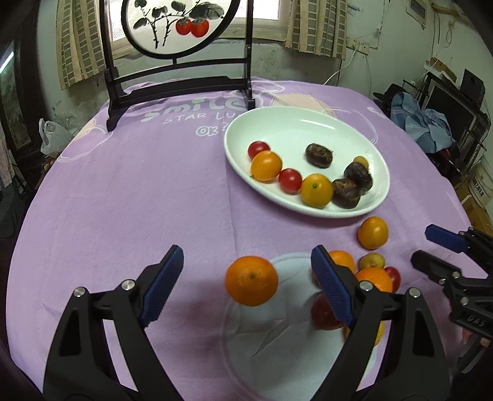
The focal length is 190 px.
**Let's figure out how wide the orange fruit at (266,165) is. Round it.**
About 4 cm.

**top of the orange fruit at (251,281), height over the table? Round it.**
About 3 cm.

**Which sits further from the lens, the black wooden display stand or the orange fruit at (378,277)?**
The black wooden display stand.

